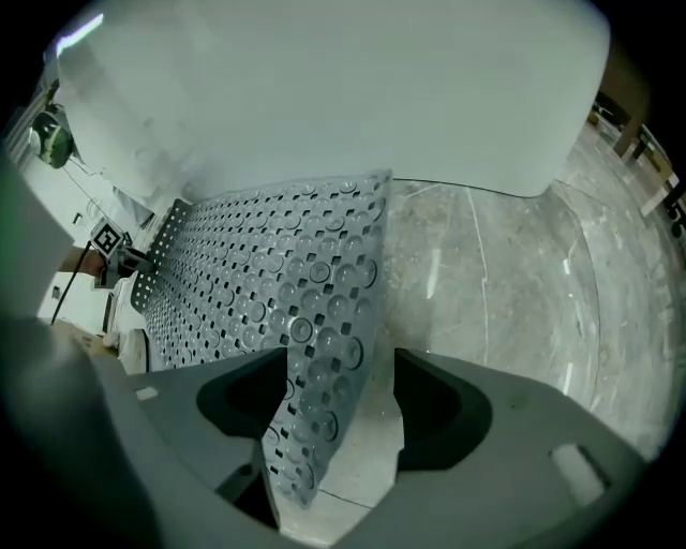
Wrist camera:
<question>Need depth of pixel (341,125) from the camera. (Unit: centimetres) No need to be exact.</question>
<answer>13</answer>
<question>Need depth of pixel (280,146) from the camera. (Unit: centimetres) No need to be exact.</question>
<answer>16</answer>
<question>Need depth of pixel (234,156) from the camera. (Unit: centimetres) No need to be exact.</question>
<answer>19</answer>
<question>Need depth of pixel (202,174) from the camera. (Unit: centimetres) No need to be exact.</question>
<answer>23</answer>
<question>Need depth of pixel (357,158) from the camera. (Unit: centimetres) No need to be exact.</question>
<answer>16</answer>
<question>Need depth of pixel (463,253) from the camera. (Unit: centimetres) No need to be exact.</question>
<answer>12</answer>
